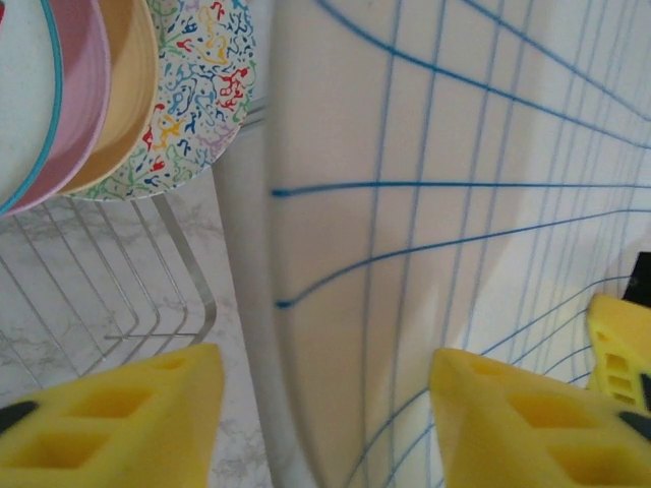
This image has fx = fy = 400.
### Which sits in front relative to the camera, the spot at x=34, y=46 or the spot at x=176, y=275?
The spot at x=34, y=46.

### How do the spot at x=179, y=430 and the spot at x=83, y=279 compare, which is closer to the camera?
The spot at x=179, y=430.

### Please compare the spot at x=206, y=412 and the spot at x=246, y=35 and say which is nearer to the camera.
The spot at x=206, y=412.

